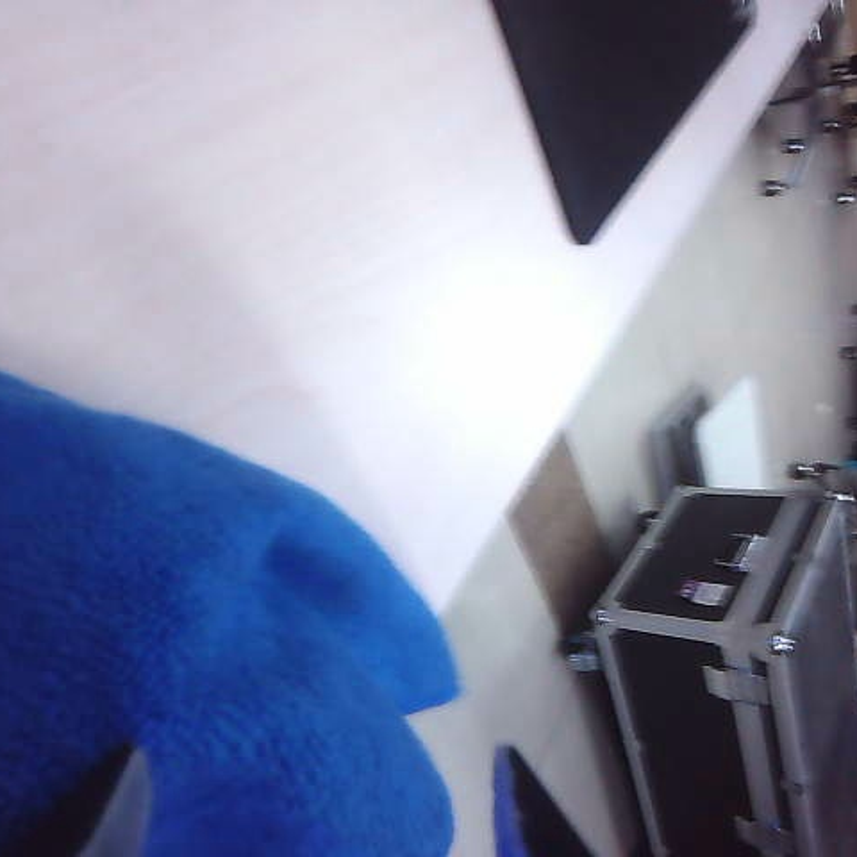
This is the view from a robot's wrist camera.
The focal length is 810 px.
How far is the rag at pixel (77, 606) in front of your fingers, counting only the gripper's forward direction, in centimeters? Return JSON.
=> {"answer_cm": 2.9}
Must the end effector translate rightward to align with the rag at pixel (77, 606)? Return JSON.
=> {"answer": false}
